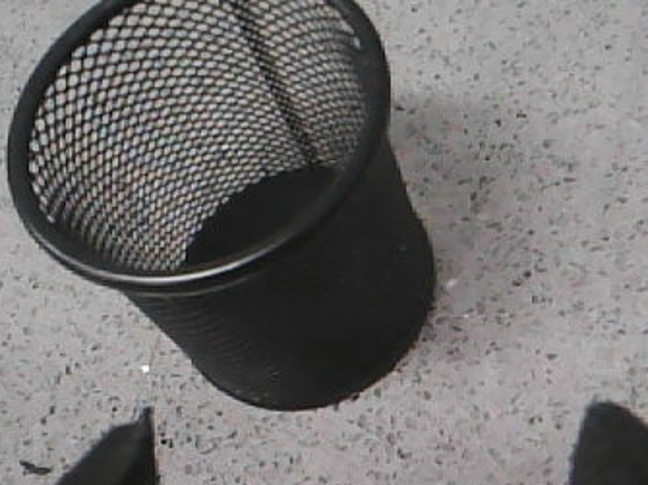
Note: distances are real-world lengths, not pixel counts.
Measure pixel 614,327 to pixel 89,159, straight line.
5.8 in.
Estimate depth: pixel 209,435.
10.8 in.
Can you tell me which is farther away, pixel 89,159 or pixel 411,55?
Pixel 411,55.
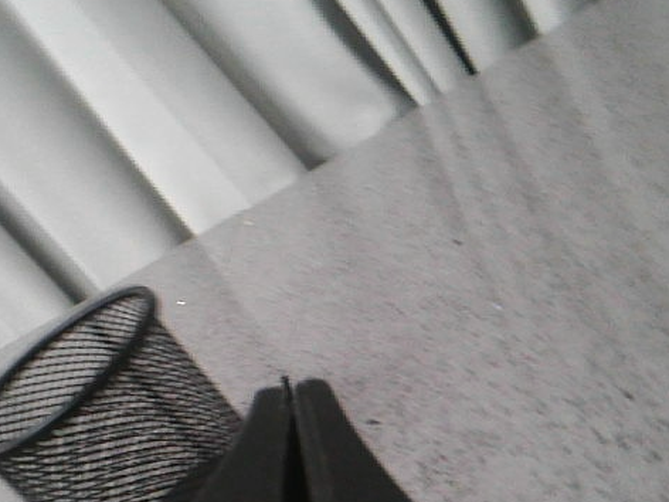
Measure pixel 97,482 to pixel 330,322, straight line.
6.6 in.
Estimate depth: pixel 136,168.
25.9 in.
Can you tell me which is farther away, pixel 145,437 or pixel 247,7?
Pixel 247,7.
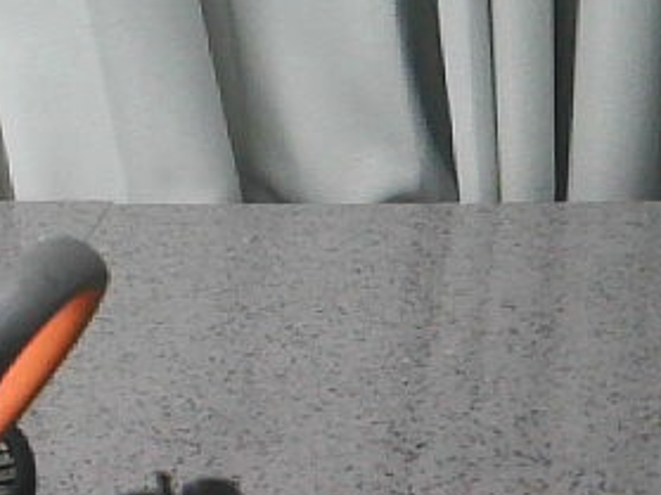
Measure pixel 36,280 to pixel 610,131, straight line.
18.7 in.
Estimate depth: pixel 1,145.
25.5 in.
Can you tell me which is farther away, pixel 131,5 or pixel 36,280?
Pixel 131,5.
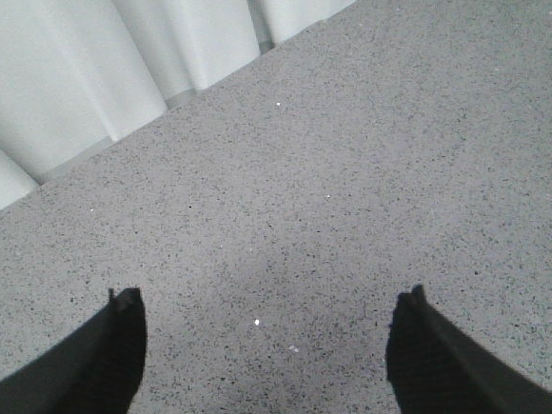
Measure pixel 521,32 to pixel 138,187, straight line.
18.5 in.
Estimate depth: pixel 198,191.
18.6 in.
